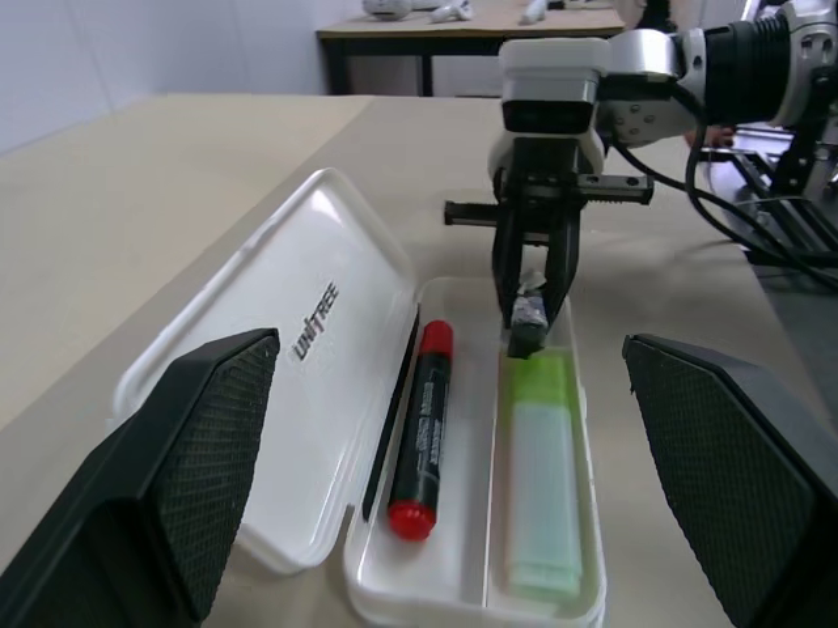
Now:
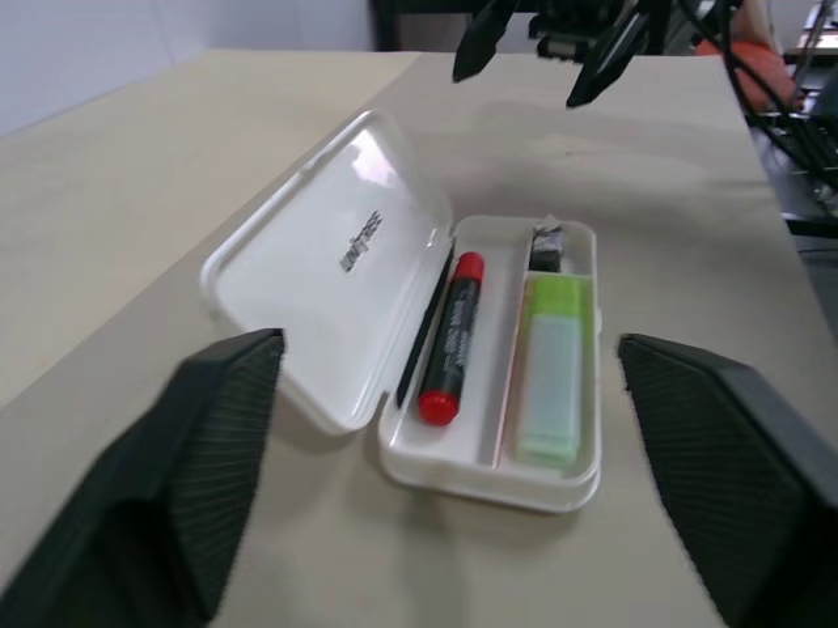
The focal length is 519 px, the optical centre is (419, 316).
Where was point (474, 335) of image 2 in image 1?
[447, 424]
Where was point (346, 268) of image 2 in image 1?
[300, 356]
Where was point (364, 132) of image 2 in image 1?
[317, 193]
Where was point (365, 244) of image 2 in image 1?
[321, 323]
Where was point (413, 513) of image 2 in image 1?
out of view
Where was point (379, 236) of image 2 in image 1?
[335, 312]
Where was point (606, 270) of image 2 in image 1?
[584, 338]
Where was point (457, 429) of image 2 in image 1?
[435, 548]
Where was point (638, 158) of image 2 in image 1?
[602, 210]
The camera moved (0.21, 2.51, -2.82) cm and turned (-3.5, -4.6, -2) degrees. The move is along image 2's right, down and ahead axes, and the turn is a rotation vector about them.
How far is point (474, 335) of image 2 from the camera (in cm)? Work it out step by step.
Match in image 1: (447, 424)
Lens distortion: small
With the camera's turn undone = (447, 424) rotated by (3.5, 4.6, 2) degrees = (485, 394)
Disparity in y = 394 - 335 = 59 px
Pixels from centre = 394 - 316 = 78 px
Depth = (focal length · move down - pixels from centre · move ahead) / disparity = (519 · 2.51 - 78 · (-2.82)) / 59 = (1302.69 - (-219.96)) / 59 = 1522.65 / 59 = 25.8 cm
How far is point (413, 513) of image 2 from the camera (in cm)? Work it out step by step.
Match in image 1: out of view, so can't triangulate
Depth by eye ≈ 19.1 cm
